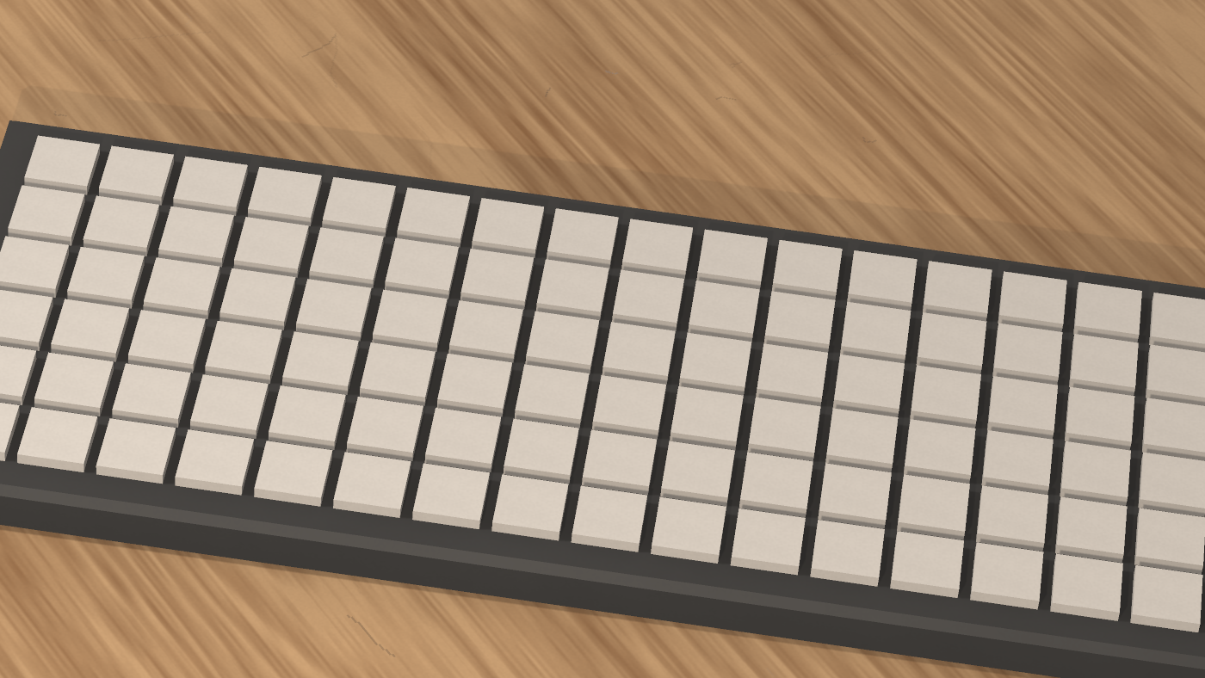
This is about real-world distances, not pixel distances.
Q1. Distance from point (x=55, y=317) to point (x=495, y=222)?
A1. Measured in 3D, the distance from point (x=495, y=222) to point (x=55, y=317) is 11.4 cm.

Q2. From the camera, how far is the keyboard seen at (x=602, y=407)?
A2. The keyboard seen at (x=602, y=407) has a depth from the camera of 115.7 cm.

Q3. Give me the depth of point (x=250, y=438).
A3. Seen from the camera, point (x=250, y=438) lies at a depth of 114.5 cm.

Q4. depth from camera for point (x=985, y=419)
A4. The photo places point (x=985, y=419) at a depth of 116.7 cm.

